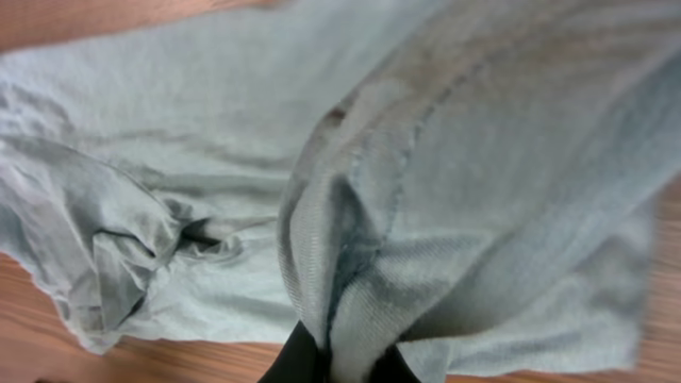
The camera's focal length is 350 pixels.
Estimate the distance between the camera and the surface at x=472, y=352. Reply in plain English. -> The z-distance from the camera to the surface at x=472, y=352 is 7.3in.
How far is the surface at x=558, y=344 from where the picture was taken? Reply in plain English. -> The surface at x=558, y=344 sits 6.8in from the camera.
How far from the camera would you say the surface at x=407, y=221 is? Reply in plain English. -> From the lens, the surface at x=407, y=221 is about 5.9in away.
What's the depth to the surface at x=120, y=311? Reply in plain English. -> From the viewpoint of this photo, the surface at x=120, y=311 is 11.4in away.
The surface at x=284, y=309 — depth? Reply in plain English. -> The camera sees the surface at x=284, y=309 at a depth of 9.7in.
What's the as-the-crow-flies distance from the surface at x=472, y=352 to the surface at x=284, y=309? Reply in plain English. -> In the real scene, the surface at x=472, y=352 and the surface at x=284, y=309 are separated by 5.0in, point to point.
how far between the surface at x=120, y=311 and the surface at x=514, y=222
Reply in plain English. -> Taking depth into account, the surface at x=120, y=311 and the surface at x=514, y=222 are 12.2in apart.
